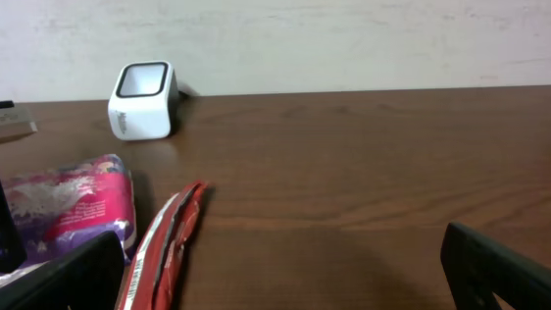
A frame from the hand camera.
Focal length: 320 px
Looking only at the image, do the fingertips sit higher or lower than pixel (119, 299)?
higher
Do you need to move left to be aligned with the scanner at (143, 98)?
yes
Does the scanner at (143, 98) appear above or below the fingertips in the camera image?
above
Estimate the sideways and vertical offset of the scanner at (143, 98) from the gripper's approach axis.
left 0.19 m; down 0.06 m
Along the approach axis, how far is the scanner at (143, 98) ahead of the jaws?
approx. 0.37 m
